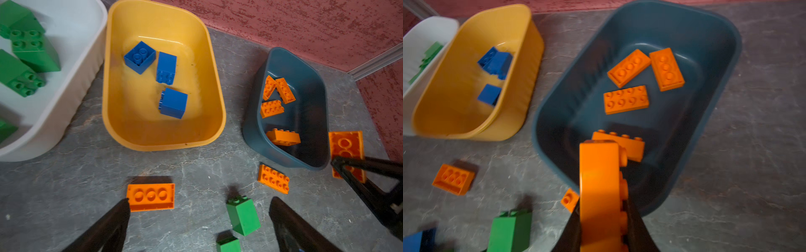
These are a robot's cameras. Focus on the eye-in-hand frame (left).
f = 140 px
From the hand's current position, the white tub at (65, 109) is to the left.
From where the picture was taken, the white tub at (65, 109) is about 175 mm away.
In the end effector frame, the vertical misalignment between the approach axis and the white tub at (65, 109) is 25 mm up.
